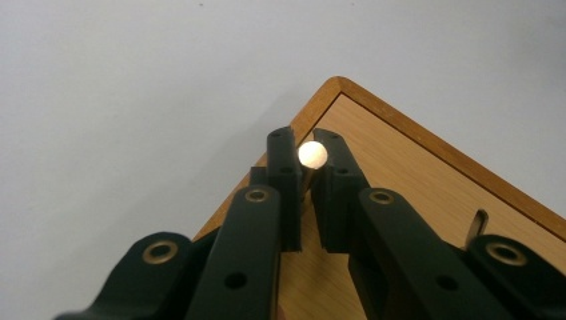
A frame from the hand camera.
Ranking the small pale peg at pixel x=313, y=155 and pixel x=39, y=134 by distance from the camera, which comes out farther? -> Pixel x=39, y=134.
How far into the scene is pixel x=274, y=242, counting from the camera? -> 60 millimeters.
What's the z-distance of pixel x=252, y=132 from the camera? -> 177 millimeters.
